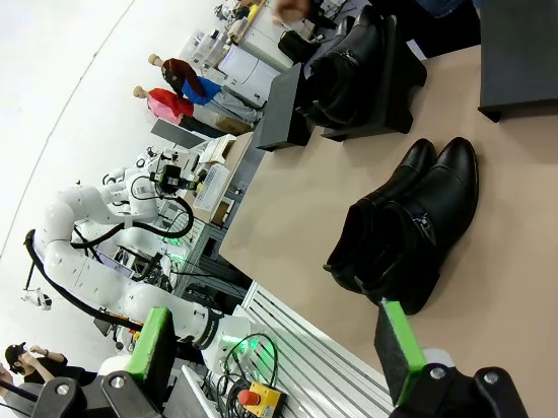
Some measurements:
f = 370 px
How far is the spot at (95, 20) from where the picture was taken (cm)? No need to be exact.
The camera is 322 centimetres from the spot at (95, 20).
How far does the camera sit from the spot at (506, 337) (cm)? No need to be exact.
Roughly 34 centimetres.
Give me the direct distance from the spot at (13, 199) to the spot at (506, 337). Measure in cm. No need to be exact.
It comes to 407 centimetres.
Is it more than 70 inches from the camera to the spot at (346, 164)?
No
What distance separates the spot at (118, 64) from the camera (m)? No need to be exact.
It's roughly 3.42 metres from the lens.
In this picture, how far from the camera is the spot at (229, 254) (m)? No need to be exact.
Its depth is about 1.15 metres.
